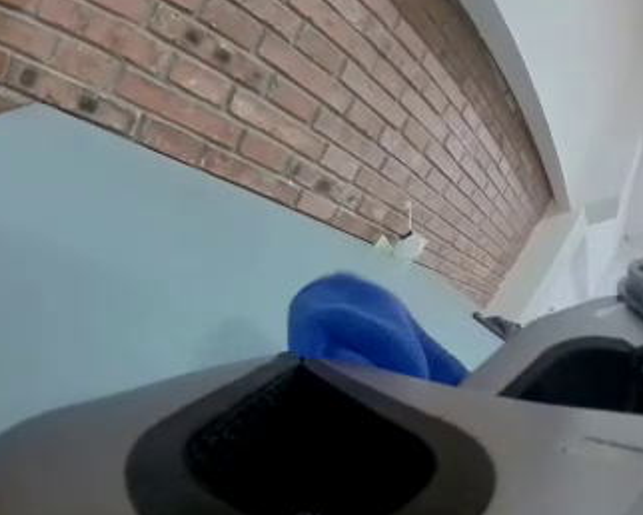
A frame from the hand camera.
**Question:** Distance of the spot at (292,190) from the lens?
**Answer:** In this image, the depth of the spot at (292,190) is roughly 65.4 cm.

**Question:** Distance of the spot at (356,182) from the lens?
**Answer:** In this image, the depth of the spot at (356,182) is roughly 73.6 cm.

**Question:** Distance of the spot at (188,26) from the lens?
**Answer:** In this image, the depth of the spot at (188,26) is roughly 38.1 cm.

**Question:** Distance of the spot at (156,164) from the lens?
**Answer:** In this image, the depth of the spot at (156,164) is roughly 41.0 cm.

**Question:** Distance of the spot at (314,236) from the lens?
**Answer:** In this image, the depth of the spot at (314,236) is roughly 57.6 cm.

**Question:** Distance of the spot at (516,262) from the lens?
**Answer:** In this image, the depth of the spot at (516,262) is roughly 160.6 cm.

